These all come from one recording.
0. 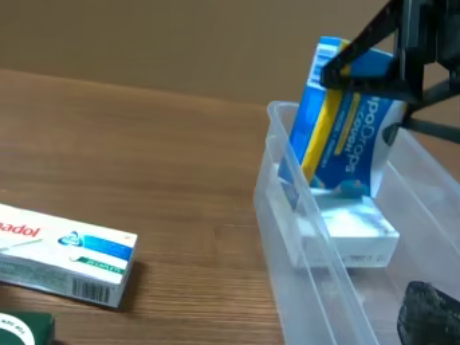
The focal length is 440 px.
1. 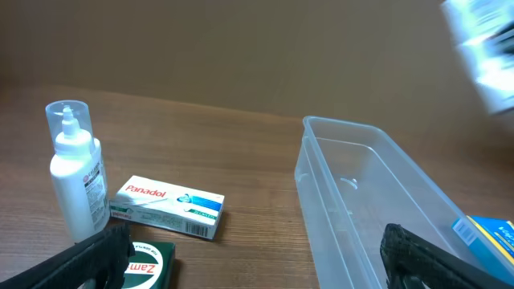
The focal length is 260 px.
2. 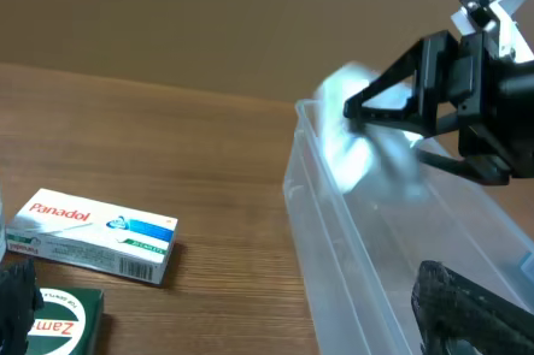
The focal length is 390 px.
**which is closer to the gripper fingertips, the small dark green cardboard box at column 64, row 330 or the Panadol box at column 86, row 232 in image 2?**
The small dark green cardboard box.

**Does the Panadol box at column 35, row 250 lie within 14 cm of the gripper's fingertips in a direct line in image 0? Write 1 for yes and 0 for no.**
0

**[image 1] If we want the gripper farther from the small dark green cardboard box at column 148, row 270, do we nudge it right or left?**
Right.

